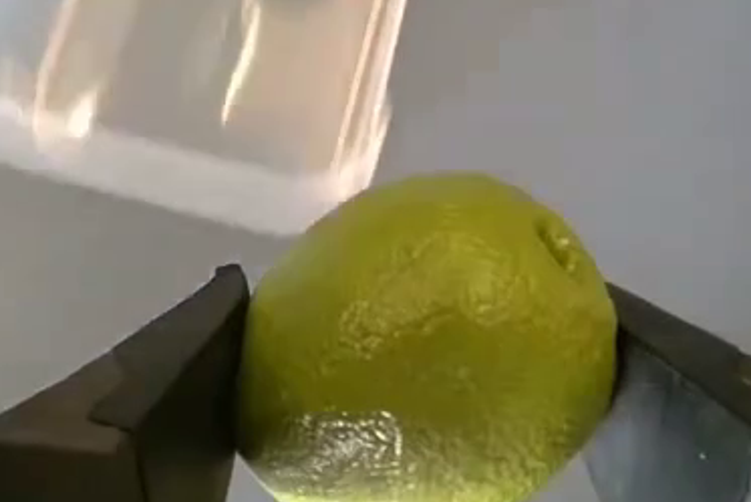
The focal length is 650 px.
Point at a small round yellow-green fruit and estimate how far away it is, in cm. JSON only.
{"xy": [419, 347], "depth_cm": 7.5}
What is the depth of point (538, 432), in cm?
7.7
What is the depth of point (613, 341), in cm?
8.1
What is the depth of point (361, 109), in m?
0.27
